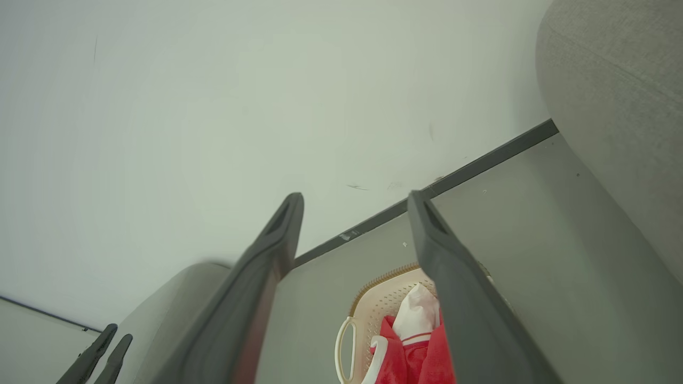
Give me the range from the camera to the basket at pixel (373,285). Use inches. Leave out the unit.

20.8

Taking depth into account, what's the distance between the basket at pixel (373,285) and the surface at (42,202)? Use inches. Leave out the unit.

49.9

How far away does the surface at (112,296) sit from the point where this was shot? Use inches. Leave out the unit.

53.0

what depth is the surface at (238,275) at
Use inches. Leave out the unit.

2.9

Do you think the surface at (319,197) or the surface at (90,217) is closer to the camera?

surface at (319,197)

